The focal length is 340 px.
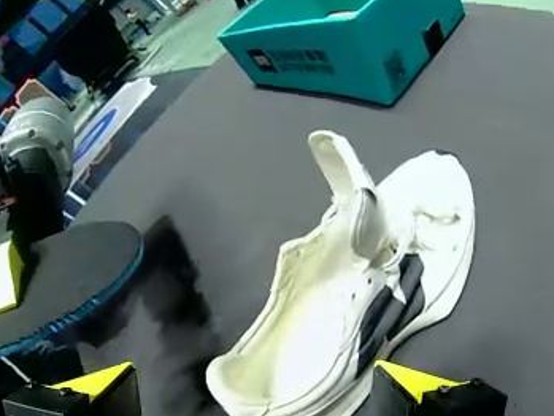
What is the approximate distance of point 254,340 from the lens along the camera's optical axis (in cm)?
23.4

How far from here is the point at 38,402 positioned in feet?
0.181

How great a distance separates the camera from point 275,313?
9.61 inches

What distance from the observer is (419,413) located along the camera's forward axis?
71 millimetres

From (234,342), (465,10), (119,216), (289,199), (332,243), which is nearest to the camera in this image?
(332,243)

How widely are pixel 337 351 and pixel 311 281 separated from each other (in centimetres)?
6.3

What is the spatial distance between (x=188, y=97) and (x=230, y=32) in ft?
1.236

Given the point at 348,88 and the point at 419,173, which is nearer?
the point at 419,173

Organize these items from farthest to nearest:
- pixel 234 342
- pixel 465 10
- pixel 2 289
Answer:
pixel 465 10 > pixel 234 342 > pixel 2 289

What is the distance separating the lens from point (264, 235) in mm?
419

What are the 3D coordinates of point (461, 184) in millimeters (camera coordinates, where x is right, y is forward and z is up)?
(160, 262, 24)

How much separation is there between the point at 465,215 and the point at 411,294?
0.274 ft

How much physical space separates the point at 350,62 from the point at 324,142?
10.82 inches

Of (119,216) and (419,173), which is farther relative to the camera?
(119,216)

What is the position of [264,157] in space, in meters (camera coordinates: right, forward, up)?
(-0.019, 0.521, 0.078)

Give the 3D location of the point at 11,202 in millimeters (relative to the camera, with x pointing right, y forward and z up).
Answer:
(-189, 187, 10)

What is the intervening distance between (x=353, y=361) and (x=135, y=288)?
0.414m

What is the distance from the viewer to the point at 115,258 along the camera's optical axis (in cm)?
16.2

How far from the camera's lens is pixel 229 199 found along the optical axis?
1.655ft

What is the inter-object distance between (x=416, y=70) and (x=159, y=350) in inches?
20.90

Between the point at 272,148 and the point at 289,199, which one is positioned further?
the point at 272,148

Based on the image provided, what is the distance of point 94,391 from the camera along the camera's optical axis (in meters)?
0.074

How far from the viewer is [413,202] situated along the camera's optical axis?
0.252m
